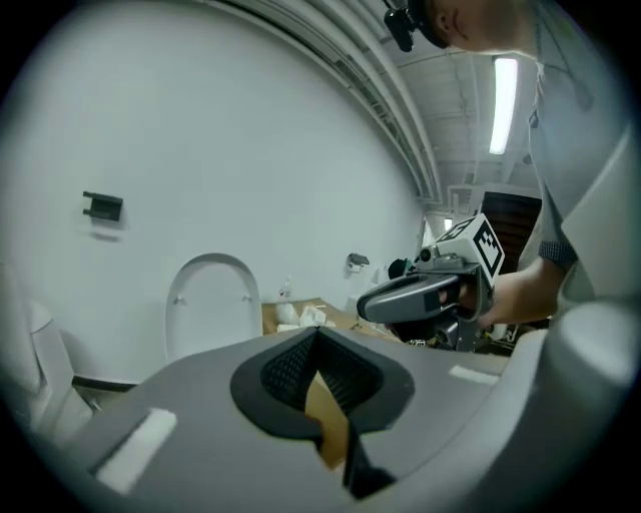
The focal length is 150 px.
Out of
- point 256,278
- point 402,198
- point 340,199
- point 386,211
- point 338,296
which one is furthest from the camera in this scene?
point 402,198

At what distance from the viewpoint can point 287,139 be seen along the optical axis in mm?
792

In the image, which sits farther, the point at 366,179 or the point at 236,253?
the point at 366,179

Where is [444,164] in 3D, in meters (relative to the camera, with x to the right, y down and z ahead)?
(2.105, -1.487, 1.869)

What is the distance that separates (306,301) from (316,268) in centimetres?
26.0

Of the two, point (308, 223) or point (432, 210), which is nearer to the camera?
point (308, 223)

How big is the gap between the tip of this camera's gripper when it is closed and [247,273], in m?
0.535

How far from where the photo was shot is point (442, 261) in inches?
6.01

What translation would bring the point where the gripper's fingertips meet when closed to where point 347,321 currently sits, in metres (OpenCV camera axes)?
(0.178, 0.381, 0.805)

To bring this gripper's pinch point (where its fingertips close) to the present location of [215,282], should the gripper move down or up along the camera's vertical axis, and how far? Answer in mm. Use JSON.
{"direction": "down", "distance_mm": 51}

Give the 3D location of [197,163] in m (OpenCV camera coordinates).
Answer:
(-0.552, -0.413, 0.523)

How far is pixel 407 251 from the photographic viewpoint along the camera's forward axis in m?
2.671

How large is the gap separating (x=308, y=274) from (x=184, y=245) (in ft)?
2.547

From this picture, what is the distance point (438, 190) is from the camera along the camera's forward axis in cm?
226.3

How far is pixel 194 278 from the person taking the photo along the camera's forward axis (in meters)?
0.429

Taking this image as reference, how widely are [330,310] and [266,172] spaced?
96.6 centimetres

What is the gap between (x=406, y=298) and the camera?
12.1cm

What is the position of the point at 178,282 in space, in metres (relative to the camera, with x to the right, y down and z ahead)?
(-0.448, 0.092, 0.381)

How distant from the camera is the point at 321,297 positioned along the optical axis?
120.9 centimetres

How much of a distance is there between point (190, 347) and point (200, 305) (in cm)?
16.8

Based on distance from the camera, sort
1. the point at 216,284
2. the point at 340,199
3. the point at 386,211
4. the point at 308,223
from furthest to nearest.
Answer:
the point at 386,211, the point at 340,199, the point at 308,223, the point at 216,284

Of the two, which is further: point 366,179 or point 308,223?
point 366,179

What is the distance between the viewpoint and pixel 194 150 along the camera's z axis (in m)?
0.496

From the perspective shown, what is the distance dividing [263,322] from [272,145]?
0.961 m

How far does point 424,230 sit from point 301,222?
3.679 m

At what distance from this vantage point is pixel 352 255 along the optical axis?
1.351 metres

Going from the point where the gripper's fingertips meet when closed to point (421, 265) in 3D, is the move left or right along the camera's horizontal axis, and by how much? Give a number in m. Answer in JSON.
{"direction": "right", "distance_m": 0.134}
